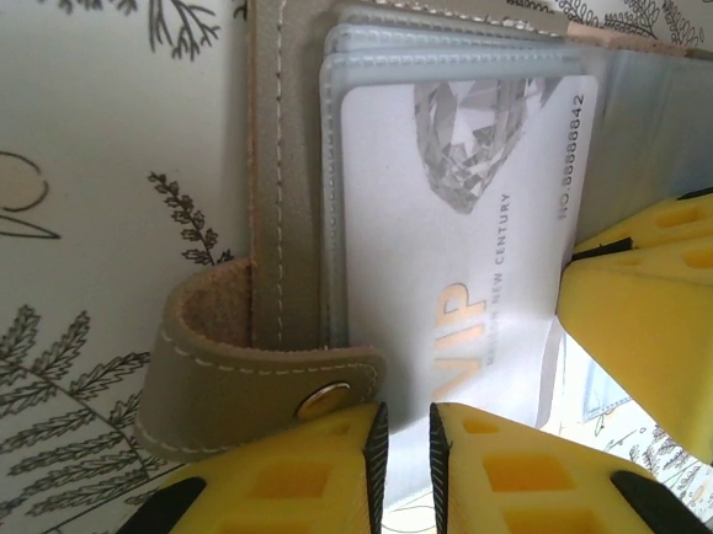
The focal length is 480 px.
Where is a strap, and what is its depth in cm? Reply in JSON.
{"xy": [223, 372], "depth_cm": 6.5}
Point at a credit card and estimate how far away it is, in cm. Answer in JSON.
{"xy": [456, 235], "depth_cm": 8.5}
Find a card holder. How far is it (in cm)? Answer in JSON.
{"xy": [286, 174], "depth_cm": 6.8}
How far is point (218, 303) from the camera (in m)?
0.071
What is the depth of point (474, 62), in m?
0.076
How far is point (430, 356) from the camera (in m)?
0.092
